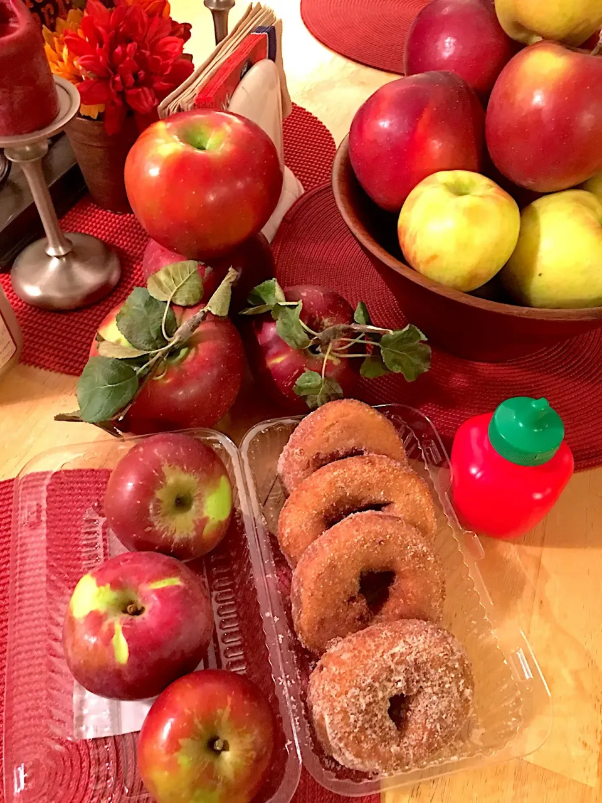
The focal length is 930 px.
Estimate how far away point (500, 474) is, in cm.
49.6
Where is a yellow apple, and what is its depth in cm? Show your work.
Position in the image: (458, 228)
Edge pixels: (397, 228), (518, 229)
Span in the image = sqrt((518 - 397)**2 + (229 - 228)**2) = 121 px
Physical span ~ 6.3 cm
Depth = focal length * physical span / span in the image = 930 * 6.3 / 121 = 48.4 cm
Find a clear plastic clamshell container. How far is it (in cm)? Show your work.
Position in the image: (462, 616)
Edge pixels: (276, 421), (501, 758)
Span in the image = sqrt((501 - 276)**2 + (758 - 421)**2) = 405 px
Physical span ~ 20.8 cm
Depth = focal length * physical span / span in the image = 930 * 20.8 / 405 = 47.8 cm
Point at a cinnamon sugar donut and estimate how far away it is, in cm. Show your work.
Position in the image: (392, 696)
Edge pixels: (316, 733), (467, 659)
Span in the image = sqrt((467 - 316)**2 + (733 - 659)**2) = 168 px
Physical span ~ 7.7 cm
Depth = focal length * physical span / span in the image = 930 * 7.7 / 168 = 42.6 cm
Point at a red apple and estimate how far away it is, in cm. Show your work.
Position in the image: (202, 181)
Edge pixels: (126, 191), (281, 170)
Span in the image = sqrt((281 - 126)**2 + (191 - 170)**2) = 156 px
Physical span ~ 8.7 cm
Depth = focal length * physical span / span in the image = 930 * 8.7 / 156 = 51.9 cm
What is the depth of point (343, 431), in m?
0.504
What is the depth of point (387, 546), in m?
0.457
